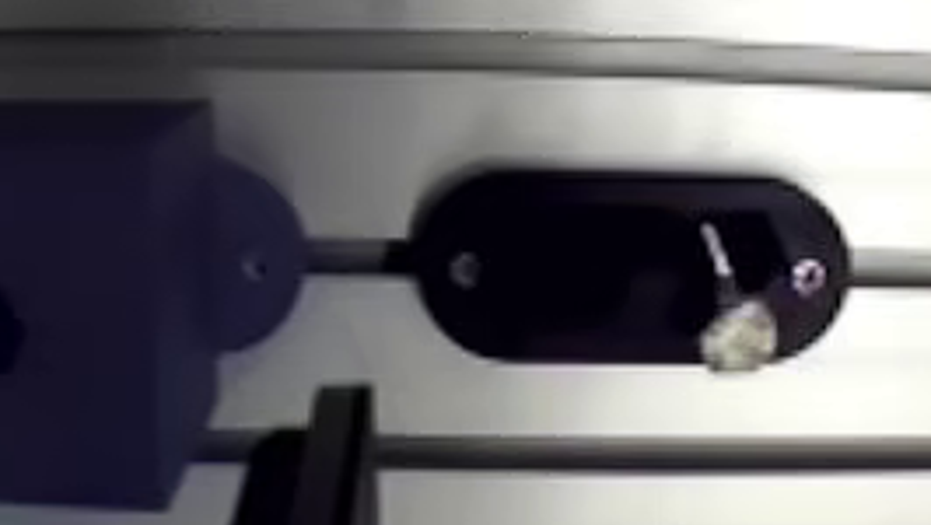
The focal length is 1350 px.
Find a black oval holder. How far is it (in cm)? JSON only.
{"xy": [551, 264], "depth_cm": 31.3}
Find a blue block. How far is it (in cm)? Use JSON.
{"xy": [43, 379], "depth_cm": 25.7}
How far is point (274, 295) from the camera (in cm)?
31.6
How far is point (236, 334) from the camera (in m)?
0.317
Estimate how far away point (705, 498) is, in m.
0.340
